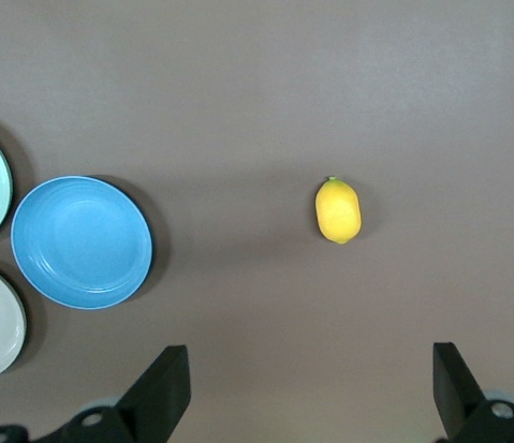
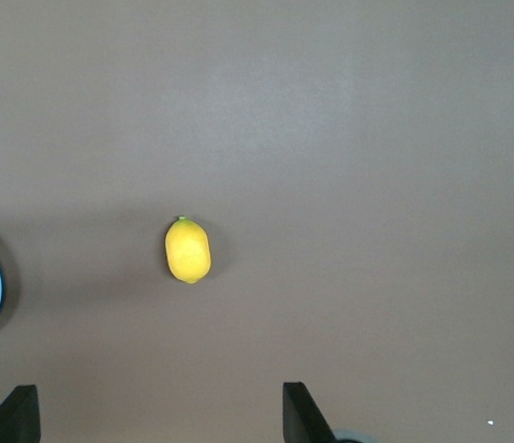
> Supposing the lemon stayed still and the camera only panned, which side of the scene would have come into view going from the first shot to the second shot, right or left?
right
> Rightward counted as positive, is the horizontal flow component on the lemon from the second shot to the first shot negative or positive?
positive
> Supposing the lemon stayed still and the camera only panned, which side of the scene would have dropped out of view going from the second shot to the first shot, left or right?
right
